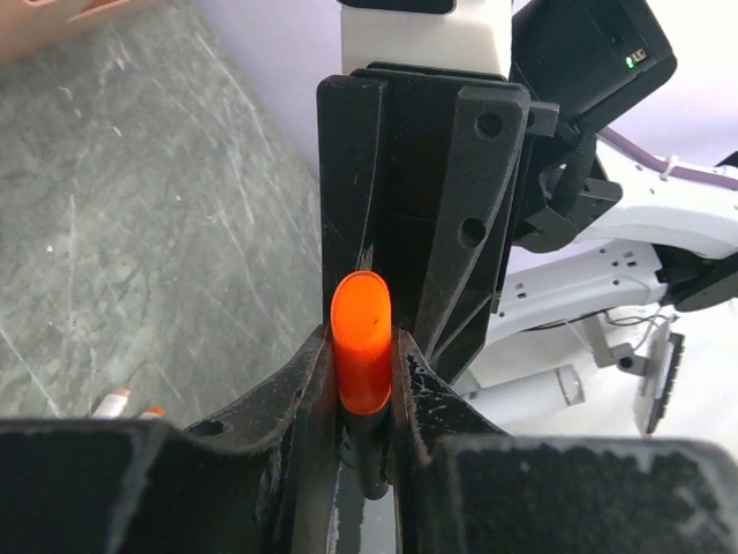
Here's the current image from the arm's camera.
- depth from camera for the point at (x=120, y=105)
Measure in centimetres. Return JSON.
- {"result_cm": 40.9}
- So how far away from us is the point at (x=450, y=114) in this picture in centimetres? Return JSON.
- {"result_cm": 16.3}
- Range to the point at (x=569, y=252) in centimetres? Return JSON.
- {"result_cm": 49.7}
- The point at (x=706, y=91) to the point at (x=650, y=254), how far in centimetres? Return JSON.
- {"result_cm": 35.0}
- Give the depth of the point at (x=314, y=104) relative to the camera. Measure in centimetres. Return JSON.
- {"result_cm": 68.2}
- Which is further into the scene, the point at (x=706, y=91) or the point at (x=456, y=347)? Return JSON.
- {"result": "point at (x=706, y=91)"}
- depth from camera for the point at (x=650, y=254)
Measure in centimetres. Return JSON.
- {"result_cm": 44.8}
